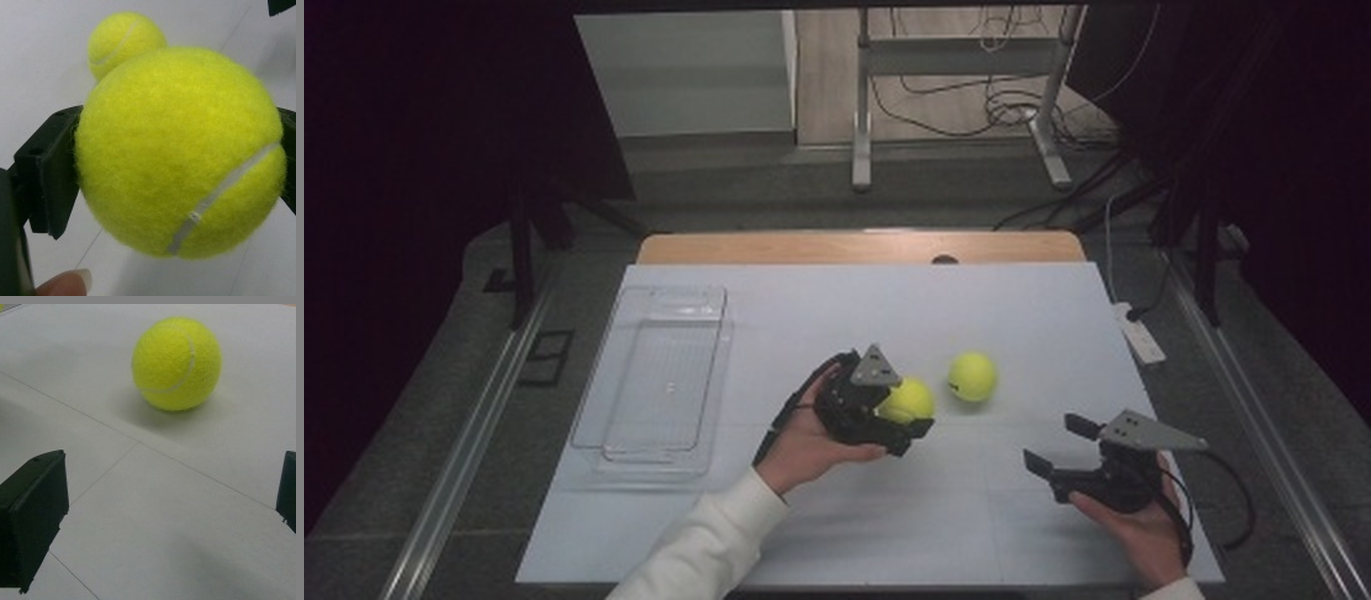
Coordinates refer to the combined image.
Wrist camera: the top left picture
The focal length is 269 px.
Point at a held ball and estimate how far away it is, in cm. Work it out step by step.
Pixel: (123, 38)
Edge pixels: (88, 56), (153, 22)
Size in the image = √((153 − 88)² + (56 − 22)²) = 73 px
Real size ≈ 5.6 cm
Distance from the camera = focal length × real size / size in the image = 269 × 5.6 / 73 = 20.6 cm
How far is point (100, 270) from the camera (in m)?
0.168
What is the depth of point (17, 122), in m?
0.220
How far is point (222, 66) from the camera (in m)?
0.082
